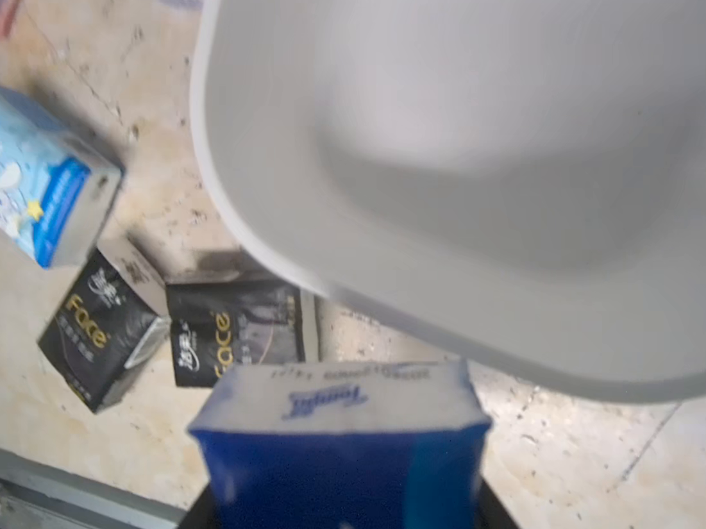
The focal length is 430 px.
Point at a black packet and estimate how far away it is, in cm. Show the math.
Position in the image: (99, 342)
Opposite edges: (65, 380), (151, 265)
Apparent span = √((151 - 65)² + (380 - 265)²) = 144 px
True span ≈ 6.3 cm
Distance = focal length · true span / apparent span = 430 · 6.3 / 144 = 18.8 cm
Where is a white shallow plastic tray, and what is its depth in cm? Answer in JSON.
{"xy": [560, 98], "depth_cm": 15.3}
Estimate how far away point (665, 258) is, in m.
0.139
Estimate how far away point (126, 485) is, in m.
0.227
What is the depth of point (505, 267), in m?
0.164
